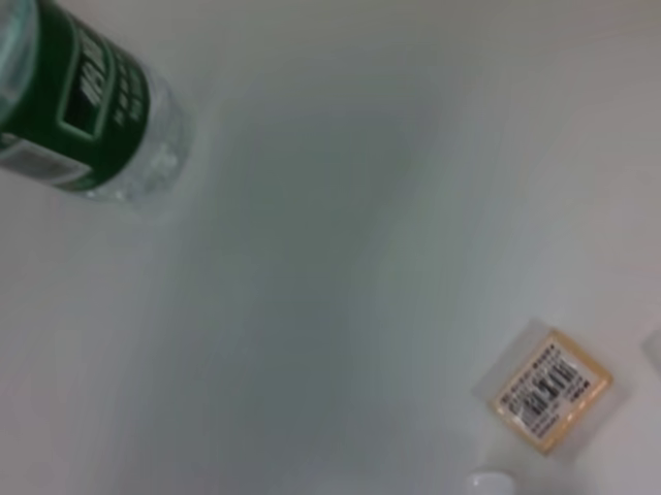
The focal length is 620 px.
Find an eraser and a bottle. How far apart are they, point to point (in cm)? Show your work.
Eraser: pixel (546, 390), depth ≈ 19.0 cm
Bottle: pixel (84, 114), depth ≈ 20.7 cm
Offset in the image plane ≈ 17.0 cm
Depth offset = 20.7 − 19.0 = 1.7 cm
Distance = √(offset in the image plane² + depth offset²) = √(17.0² + 1.7²) = 17.1 cm
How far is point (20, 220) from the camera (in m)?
0.28
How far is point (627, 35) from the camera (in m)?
0.21
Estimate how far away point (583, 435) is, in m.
0.20
